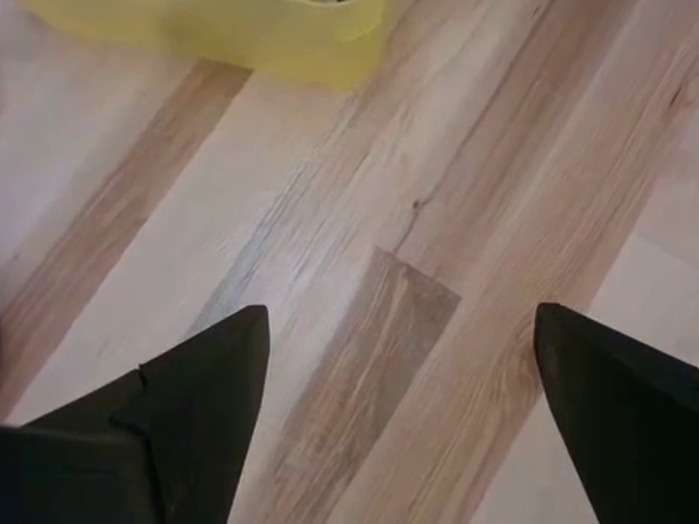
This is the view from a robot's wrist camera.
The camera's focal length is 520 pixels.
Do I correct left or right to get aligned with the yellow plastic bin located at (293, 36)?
left
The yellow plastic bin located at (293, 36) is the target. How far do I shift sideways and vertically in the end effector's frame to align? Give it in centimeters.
left 3.5, then up 6.0
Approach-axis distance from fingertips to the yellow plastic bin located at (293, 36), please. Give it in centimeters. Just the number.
11.2
